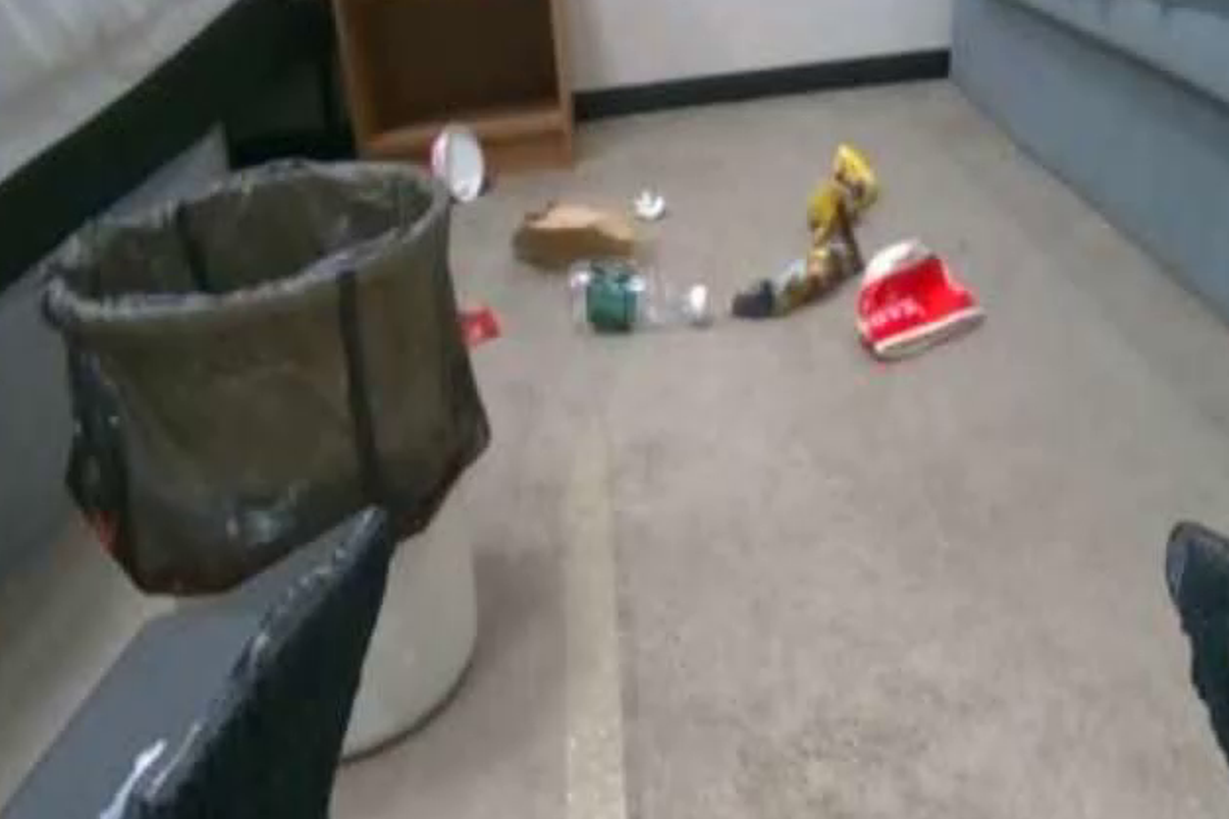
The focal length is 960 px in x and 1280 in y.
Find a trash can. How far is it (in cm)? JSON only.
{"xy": [266, 387], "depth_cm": 51.5}
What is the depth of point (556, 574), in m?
0.77
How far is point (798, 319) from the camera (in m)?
1.10
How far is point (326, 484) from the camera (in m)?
0.55
